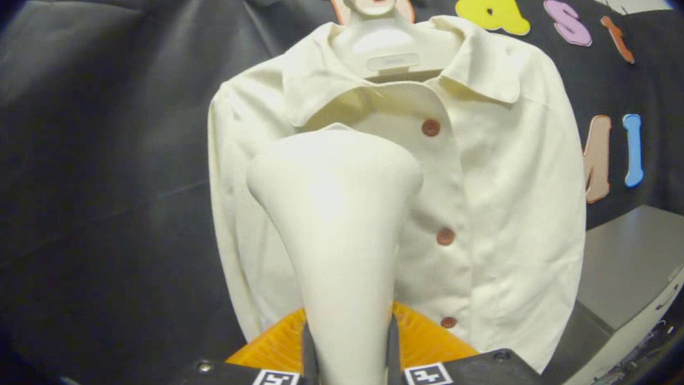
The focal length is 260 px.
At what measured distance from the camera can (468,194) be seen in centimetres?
19.7

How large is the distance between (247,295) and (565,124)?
402 mm

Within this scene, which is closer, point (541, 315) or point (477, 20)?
point (541, 315)

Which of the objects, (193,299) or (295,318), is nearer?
(295,318)

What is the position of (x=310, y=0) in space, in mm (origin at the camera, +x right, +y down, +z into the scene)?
(-96, -601, 523)

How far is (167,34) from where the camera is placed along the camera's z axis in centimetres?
34.5

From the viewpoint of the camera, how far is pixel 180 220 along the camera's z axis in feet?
1.207

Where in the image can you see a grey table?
(640, 263)

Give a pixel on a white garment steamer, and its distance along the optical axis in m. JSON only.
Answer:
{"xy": [339, 242], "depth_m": 0.106}

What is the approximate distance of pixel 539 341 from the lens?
0.608 feet

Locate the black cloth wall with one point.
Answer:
(111, 168)

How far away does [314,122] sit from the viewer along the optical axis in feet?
0.702

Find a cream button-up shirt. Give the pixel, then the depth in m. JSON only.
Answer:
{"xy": [502, 209], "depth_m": 0.195}

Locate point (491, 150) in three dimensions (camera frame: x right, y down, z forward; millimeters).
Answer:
(126, -40, 194)

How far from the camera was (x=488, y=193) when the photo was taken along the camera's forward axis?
0.643 ft

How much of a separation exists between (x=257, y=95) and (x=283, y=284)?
0.212 m

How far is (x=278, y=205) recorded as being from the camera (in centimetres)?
12.0

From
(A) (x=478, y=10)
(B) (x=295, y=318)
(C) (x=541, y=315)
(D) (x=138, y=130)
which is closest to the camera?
(B) (x=295, y=318)

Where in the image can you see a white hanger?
[384,50]

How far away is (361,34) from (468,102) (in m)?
0.139

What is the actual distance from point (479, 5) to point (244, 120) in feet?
2.409

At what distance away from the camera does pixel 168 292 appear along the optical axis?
1.061ft
